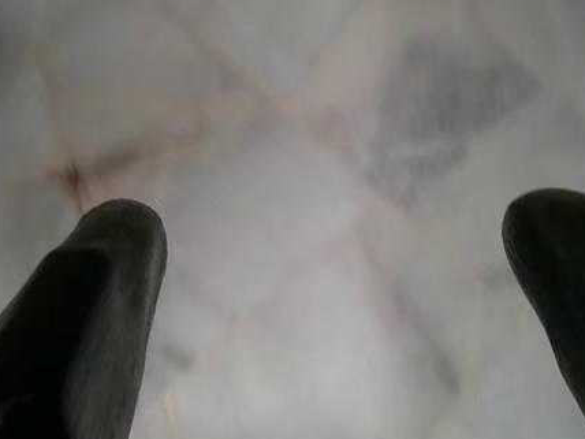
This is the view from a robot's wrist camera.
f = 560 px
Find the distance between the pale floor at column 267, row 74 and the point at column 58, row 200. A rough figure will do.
Around 0.28 m.

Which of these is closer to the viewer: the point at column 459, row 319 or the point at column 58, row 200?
The point at column 58, row 200.

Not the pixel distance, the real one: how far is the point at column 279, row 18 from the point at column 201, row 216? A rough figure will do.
Around 0.25 m.

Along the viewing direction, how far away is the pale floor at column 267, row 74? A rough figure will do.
Around 0.64 m.

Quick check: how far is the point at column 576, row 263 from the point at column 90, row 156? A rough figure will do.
Around 0.59 m.

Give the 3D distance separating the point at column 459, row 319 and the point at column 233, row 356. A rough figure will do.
Around 0.29 m.

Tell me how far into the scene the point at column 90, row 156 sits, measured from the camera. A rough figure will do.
Around 0.61 m.

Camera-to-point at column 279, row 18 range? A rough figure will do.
Around 0.64 m.

